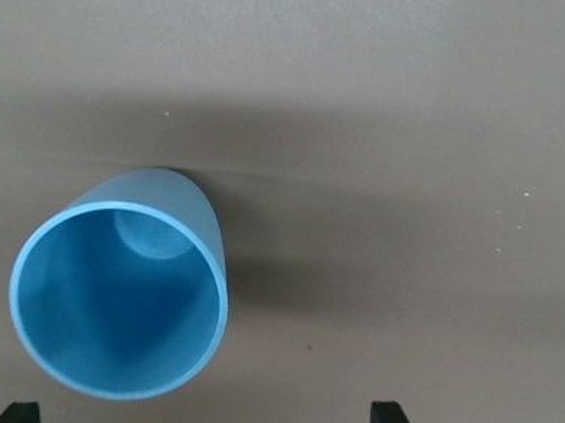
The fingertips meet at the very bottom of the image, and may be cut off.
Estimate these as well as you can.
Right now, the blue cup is 5.6 inches from the gripper tips.
